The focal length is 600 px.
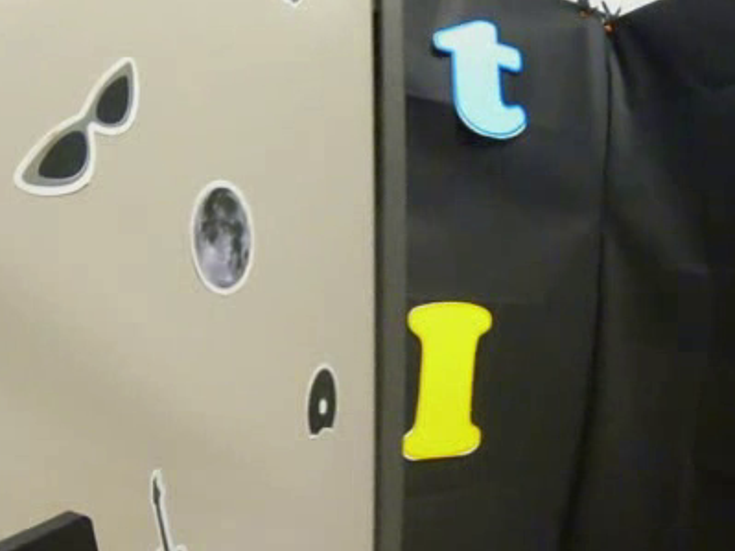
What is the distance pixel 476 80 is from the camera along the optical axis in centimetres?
91.5

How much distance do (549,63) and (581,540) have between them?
3.203 ft

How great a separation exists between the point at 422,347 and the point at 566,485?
0.415 m

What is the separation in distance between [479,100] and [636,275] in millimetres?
420

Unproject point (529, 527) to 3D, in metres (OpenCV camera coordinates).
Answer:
(0.295, 0.511, 0.967)

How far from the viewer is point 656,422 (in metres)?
0.903

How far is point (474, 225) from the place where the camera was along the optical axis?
92.8 centimetres

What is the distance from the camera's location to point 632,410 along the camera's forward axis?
0.942 meters

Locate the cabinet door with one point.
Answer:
[58,338]

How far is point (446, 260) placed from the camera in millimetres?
917

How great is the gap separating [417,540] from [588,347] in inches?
18.89

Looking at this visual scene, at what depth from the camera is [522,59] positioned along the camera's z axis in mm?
950

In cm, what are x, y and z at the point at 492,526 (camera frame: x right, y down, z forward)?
(22.1, 49.4, 95.0)

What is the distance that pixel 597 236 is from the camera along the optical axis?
98.6cm

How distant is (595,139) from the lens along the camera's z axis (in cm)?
98.8
